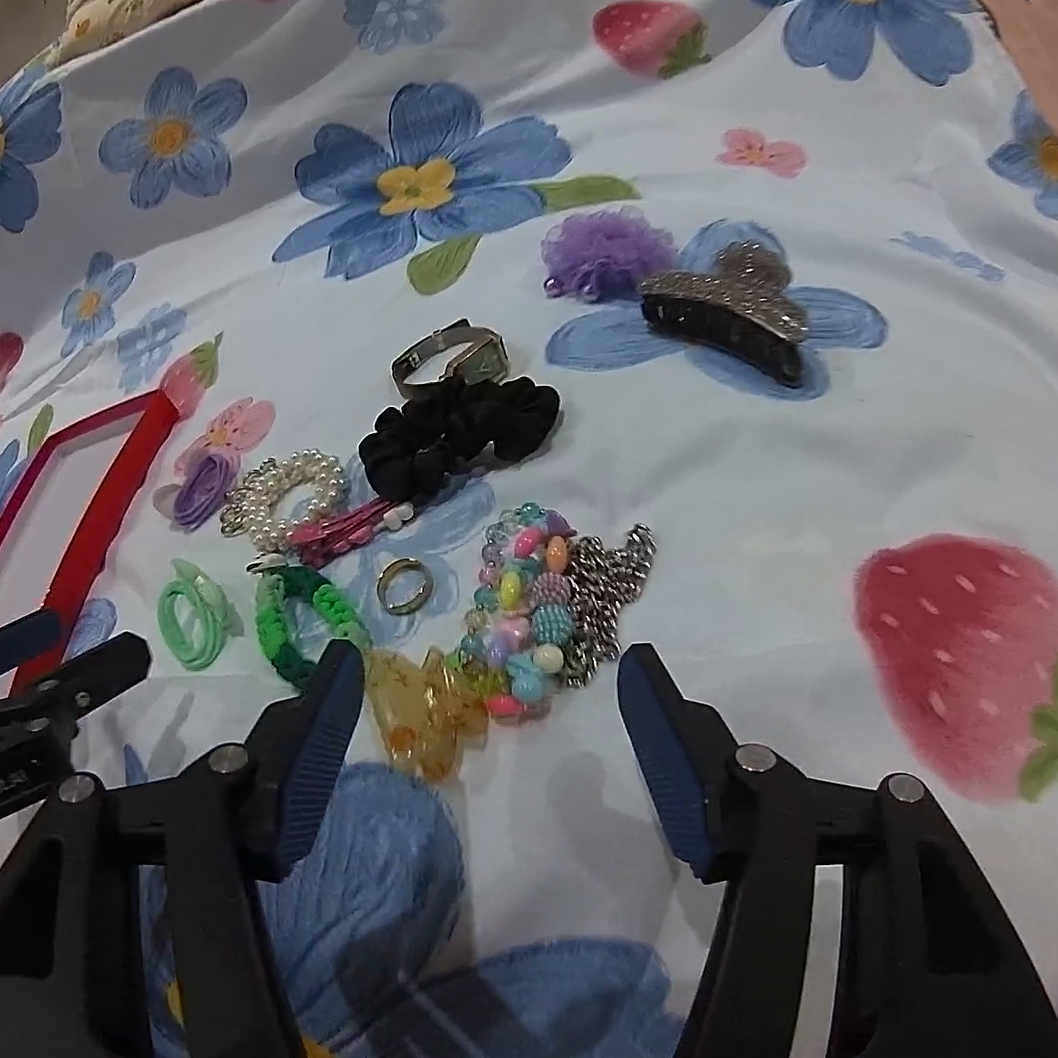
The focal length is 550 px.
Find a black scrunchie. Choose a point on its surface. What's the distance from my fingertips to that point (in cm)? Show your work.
Where the fingertips would meet: pixel (491, 661), depth ≈ 12.9 cm
Black scrunchie: pixel (428, 439), depth ≈ 24.5 cm
Ahead = object depth - fingertip depth = 24.5 - 12.9 = 11.6 cm
Right of the fingertips ≈ -2.7 cm
Down from the fingertips ≈ -6.8 cm
Distance = sqrt(ahead^2 + right^2 + down^2) = sqrt(11.6^2 + (-2.7)^2 + (-6.8)^2) = 13.7 cm
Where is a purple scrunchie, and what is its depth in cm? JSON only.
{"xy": [209, 475], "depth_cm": 30.0}
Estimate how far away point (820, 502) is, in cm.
18.1
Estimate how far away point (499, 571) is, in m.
0.21
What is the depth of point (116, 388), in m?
0.48
